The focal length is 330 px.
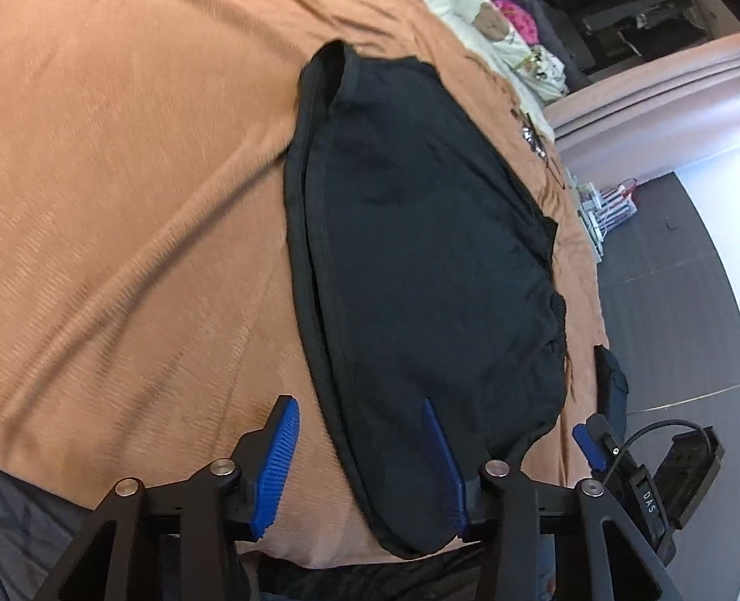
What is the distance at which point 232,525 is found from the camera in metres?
0.059

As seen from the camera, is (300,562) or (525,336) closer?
(300,562)

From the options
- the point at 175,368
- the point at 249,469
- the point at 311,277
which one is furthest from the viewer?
the point at 311,277

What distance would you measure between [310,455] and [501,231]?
229mm

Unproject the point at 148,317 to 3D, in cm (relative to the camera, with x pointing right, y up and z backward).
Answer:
(-7.8, -0.5, -9.9)

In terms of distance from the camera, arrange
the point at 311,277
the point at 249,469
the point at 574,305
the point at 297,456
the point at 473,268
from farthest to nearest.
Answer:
the point at 574,305 > the point at 473,268 > the point at 311,277 > the point at 297,456 > the point at 249,469

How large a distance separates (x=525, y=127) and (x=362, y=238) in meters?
0.748

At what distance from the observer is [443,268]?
7.51 inches

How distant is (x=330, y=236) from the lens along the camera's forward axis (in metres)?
0.151

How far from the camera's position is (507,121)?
541 millimetres

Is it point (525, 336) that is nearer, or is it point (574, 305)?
point (525, 336)

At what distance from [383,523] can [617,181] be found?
80.86 inches

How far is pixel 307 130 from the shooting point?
0.555 ft

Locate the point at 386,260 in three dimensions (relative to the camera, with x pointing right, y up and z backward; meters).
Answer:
(0.008, 0.020, -0.166)

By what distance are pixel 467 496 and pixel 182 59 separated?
0.234m

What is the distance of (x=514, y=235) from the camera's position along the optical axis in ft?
0.968

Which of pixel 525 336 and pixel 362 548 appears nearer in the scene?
pixel 362 548

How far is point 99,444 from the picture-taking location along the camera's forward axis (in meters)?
0.075

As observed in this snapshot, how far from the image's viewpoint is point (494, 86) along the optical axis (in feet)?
2.091

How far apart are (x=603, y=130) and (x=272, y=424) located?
1917 mm

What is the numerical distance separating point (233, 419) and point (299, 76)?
219 mm

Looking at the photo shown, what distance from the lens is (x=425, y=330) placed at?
167 millimetres

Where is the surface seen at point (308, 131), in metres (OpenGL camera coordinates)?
(-0.034, 0.096, -0.169)
